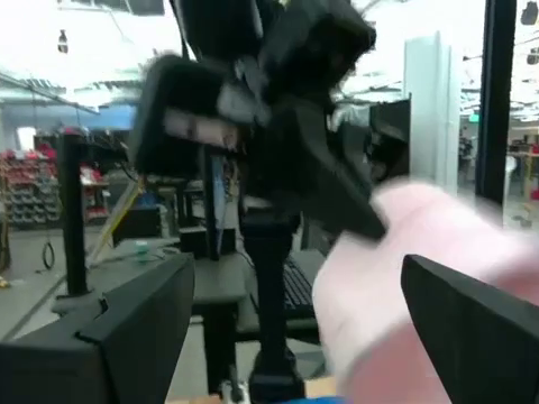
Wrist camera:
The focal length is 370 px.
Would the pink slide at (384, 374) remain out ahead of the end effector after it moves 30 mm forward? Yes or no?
no
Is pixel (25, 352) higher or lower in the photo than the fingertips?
lower
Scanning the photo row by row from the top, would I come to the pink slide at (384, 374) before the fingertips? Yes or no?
no
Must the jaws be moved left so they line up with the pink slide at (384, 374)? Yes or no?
no
